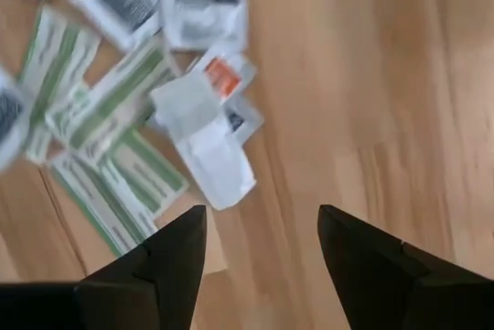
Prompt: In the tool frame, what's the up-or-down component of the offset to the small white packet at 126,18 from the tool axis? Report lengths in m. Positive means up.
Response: +0.075

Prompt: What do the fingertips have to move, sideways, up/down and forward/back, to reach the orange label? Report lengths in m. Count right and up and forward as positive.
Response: -0.020, +0.042, +0.092

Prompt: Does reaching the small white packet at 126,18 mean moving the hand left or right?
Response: left

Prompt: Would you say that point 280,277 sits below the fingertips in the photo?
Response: yes

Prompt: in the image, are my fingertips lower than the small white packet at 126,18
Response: yes

